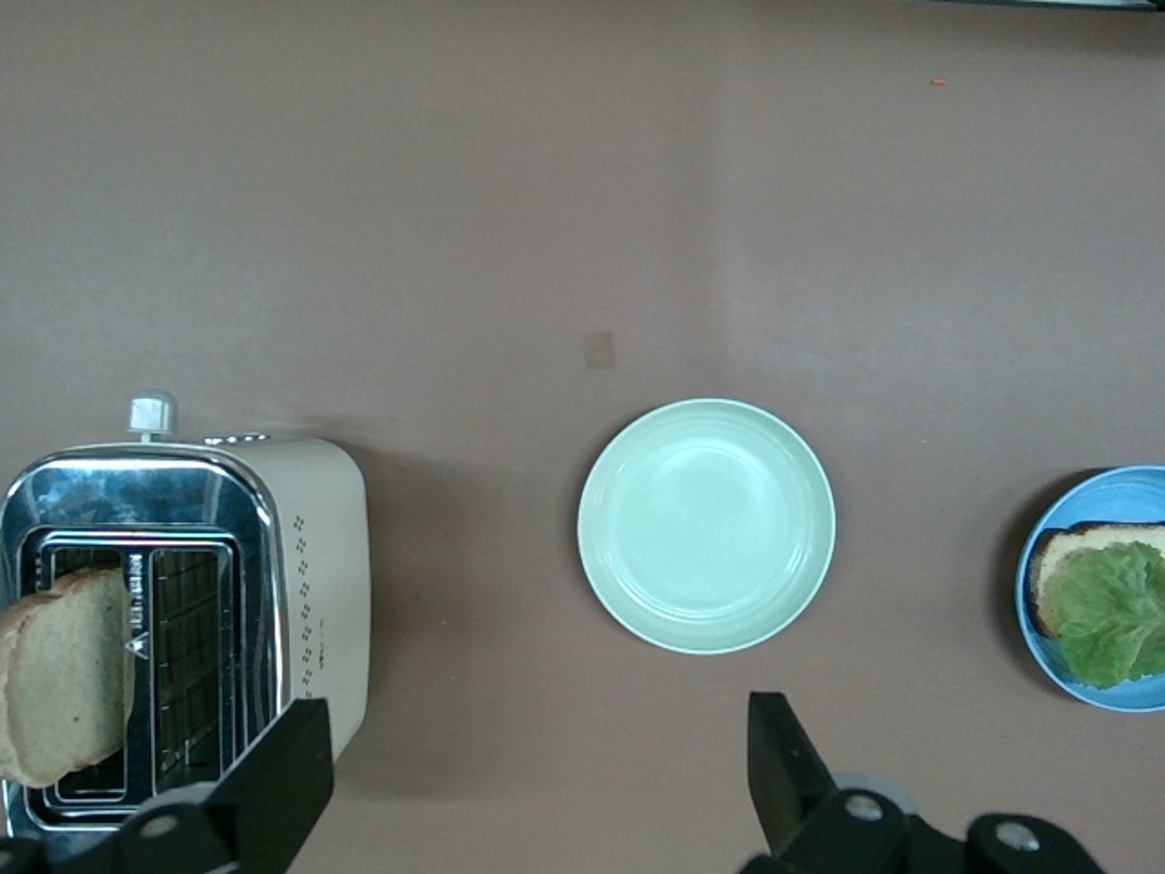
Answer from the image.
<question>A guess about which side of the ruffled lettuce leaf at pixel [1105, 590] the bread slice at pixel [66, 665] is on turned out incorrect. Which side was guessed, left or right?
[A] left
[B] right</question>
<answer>[B]</answer>
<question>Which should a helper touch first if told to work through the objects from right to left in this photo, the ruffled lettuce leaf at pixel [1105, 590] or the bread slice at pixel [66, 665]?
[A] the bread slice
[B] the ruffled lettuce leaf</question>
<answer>[B]</answer>
